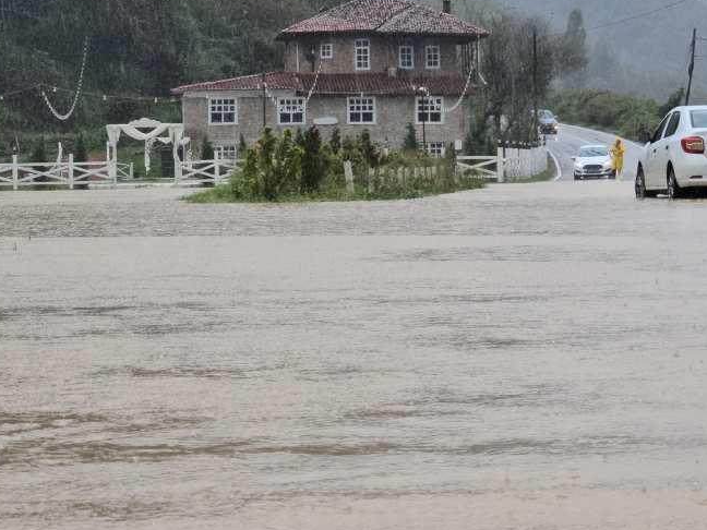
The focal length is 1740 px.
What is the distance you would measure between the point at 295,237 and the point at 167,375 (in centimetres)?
1360

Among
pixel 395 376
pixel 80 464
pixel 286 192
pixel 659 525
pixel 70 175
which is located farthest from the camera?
pixel 70 175

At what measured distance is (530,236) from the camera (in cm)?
2177

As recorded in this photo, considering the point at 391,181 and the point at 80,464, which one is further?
the point at 391,181

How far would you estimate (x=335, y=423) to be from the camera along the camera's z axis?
7.49 meters

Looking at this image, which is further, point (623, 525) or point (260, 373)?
point (260, 373)

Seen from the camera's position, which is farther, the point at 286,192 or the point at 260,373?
the point at 286,192

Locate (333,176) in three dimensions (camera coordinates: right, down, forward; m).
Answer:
(-0.50, -2.18, 42.58)

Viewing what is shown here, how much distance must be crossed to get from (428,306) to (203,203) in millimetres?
26677

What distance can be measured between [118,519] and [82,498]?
1.24 ft

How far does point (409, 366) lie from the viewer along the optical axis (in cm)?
934

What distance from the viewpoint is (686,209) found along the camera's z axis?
27291 mm

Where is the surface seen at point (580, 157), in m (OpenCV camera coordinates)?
(10.13, -4.79, 77.32)

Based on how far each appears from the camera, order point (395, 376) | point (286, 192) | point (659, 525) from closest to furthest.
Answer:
point (659, 525) → point (395, 376) → point (286, 192)

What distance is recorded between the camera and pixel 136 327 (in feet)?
37.6

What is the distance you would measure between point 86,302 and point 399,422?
6.24 m

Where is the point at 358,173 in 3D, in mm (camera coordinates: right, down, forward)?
(123, -2283, 43458)

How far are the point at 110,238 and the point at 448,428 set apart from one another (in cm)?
1629

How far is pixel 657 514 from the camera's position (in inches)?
222

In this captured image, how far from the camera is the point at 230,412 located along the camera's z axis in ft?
25.7

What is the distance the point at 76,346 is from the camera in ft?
34.2

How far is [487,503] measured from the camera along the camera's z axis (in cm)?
583

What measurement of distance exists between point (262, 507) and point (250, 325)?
19.0 ft
